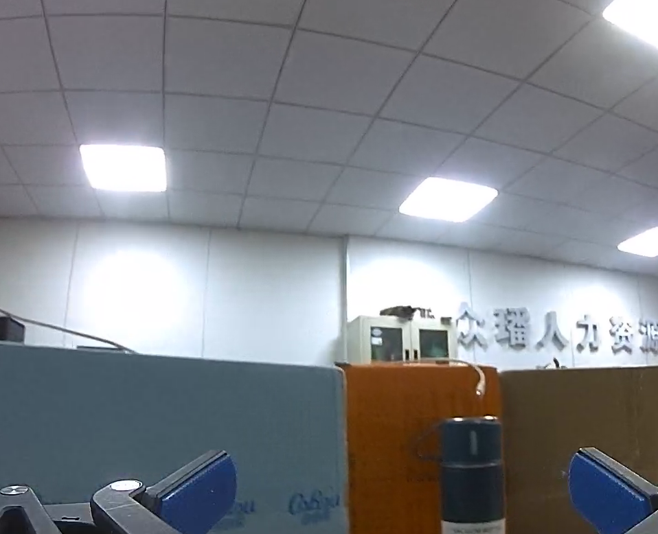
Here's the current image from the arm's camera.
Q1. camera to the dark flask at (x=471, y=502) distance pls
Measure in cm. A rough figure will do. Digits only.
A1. 44

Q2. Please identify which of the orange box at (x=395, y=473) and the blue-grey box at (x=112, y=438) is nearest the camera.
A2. blue-grey box

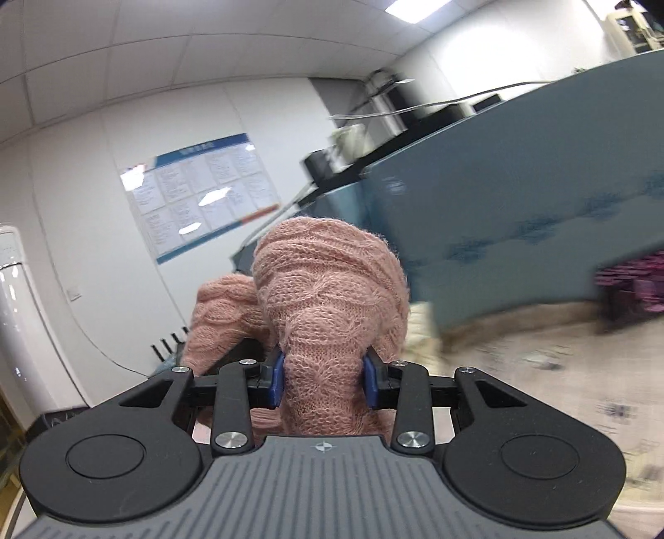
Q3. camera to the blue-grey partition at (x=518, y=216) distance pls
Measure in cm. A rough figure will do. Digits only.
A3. 28

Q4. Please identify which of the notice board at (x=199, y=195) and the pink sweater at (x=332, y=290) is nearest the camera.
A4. pink sweater

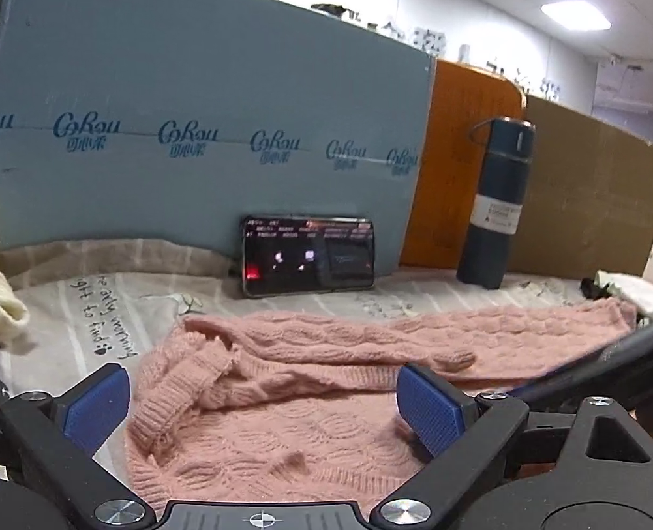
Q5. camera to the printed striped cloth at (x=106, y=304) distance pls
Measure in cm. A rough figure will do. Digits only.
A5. 32

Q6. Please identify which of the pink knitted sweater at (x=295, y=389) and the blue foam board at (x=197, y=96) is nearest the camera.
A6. pink knitted sweater

